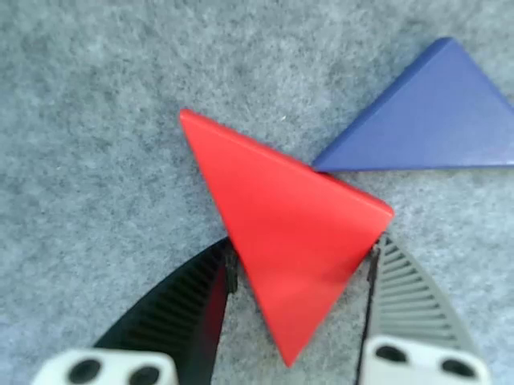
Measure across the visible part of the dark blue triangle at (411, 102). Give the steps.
Physical span ≈ 2.8 cm
Opposite edges: (410, 64), (413, 169)
Span in pixels = √((413 - 410)² + (169 - 64)²) = 105 px
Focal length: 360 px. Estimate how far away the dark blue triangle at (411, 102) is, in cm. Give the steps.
Distance = focal length × physical span / span in pixels = 360 × 2.8 / 105 = 9.6 cm
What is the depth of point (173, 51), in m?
0.100
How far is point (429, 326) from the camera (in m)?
0.082
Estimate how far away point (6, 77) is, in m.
0.105
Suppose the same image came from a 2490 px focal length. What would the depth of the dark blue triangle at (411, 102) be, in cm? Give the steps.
Distance = focal length × physical span / span in pixels = 2490 × 2.8 / 105 = 66.4 cm
